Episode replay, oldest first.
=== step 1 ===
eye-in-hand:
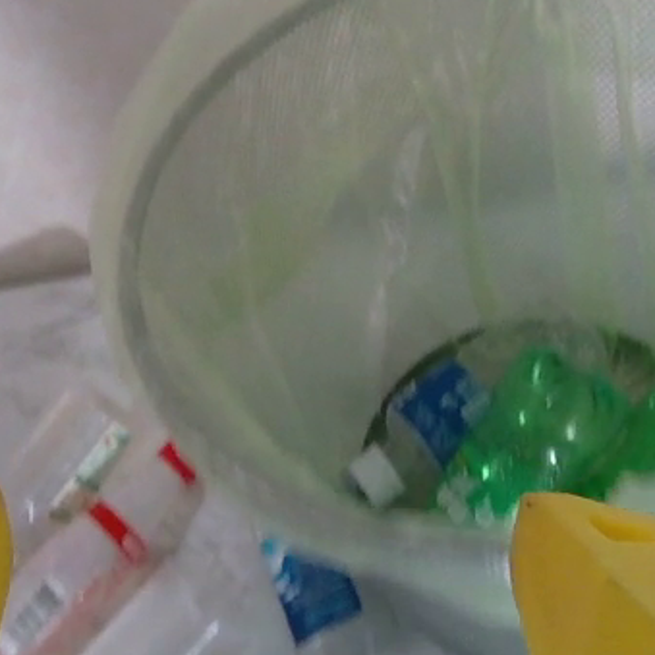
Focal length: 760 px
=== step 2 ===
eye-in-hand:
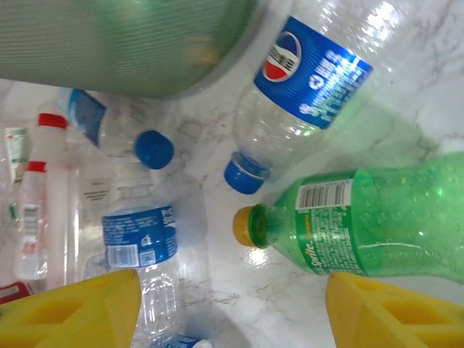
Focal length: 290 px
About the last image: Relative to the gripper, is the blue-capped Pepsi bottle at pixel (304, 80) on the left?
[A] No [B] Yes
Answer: A
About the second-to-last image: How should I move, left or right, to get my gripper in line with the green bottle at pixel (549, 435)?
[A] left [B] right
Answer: B
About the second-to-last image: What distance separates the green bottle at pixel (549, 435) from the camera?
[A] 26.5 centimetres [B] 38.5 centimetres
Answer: B
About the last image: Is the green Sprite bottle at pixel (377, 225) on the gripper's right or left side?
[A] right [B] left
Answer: A
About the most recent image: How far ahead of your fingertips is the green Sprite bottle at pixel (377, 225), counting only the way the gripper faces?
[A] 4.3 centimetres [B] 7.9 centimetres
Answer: A
